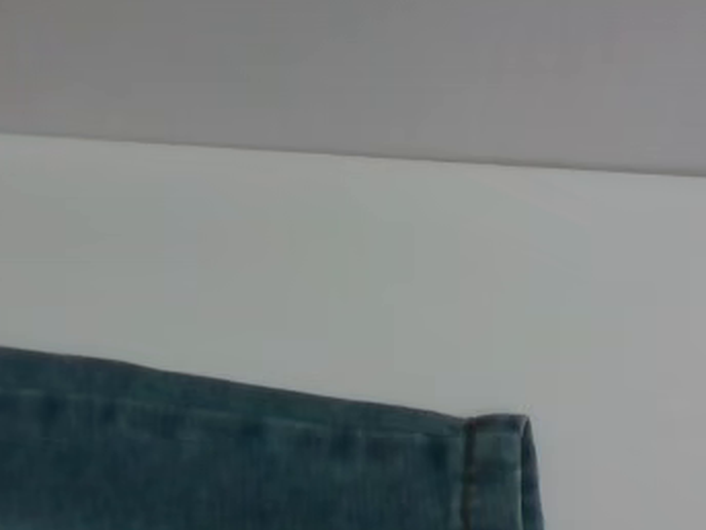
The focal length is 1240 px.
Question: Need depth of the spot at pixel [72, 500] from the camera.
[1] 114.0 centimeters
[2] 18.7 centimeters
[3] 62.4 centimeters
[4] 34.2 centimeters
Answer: 4

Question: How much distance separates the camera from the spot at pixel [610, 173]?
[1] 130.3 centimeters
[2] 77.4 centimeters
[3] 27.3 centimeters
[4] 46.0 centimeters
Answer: 4

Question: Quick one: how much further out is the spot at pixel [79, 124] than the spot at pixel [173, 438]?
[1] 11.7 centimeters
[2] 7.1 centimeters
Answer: 1

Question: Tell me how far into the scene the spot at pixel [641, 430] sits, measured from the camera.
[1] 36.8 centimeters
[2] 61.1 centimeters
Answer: 1

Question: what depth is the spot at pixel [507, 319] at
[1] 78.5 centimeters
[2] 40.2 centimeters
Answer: 2

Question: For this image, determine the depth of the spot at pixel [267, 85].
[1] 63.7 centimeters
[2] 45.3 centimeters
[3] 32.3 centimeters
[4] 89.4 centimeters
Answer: 2

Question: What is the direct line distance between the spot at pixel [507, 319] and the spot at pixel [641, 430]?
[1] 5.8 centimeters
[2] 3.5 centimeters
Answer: 1

